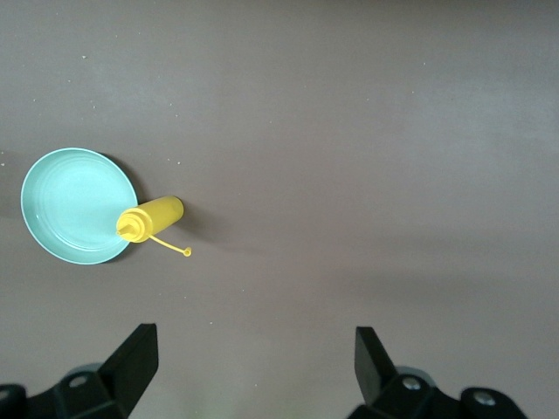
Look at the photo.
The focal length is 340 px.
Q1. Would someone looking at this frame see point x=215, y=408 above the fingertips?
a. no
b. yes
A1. a

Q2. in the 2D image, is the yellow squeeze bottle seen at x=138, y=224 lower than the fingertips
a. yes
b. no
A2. b

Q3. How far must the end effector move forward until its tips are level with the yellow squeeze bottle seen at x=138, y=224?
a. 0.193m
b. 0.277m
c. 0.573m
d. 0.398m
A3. b

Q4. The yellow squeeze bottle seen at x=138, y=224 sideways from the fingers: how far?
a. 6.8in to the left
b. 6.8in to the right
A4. a

